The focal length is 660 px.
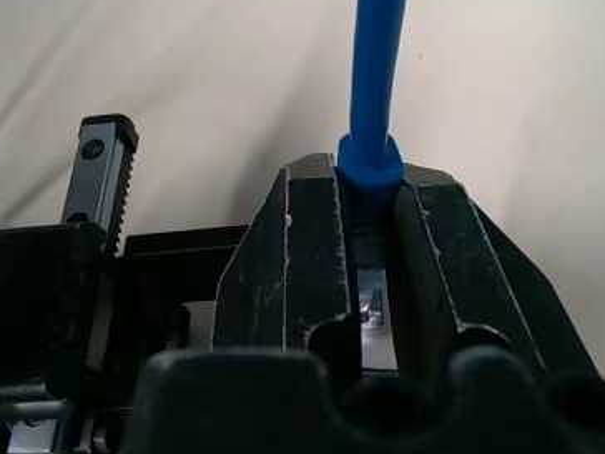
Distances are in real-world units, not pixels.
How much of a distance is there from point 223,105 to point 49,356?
0.12 metres

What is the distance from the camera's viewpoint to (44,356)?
120 mm

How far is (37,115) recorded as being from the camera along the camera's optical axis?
24.8 cm

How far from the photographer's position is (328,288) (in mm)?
70

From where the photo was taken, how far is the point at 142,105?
0.23m

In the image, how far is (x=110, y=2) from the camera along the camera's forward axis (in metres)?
0.27

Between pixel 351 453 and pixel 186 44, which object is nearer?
pixel 351 453

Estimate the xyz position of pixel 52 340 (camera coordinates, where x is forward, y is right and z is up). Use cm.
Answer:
(12.2, -4.5, -2.0)

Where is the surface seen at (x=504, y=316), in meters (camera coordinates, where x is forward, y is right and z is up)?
(0.069, 0.021, -0.009)

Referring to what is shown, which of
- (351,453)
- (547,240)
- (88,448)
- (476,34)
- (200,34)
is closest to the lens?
(351,453)

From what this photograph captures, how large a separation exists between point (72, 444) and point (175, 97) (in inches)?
5.21

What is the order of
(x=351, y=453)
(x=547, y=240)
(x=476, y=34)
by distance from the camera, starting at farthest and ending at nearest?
(x=476, y=34) > (x=547, y=240) > (x=351, y=453)

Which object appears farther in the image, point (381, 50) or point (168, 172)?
point (168, 172)

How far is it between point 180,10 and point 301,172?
0.17 m

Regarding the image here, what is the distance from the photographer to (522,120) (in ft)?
0.56

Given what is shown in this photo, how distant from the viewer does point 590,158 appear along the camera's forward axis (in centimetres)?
15.9

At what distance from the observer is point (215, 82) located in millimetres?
222

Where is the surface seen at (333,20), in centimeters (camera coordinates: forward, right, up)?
(21.5, 1.0, 6.9)

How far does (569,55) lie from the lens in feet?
0.58

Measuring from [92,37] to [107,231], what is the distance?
0.14 m

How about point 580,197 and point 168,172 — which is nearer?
point 580,197

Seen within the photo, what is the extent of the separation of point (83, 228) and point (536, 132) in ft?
0.37

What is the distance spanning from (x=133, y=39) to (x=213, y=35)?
0.120 ft
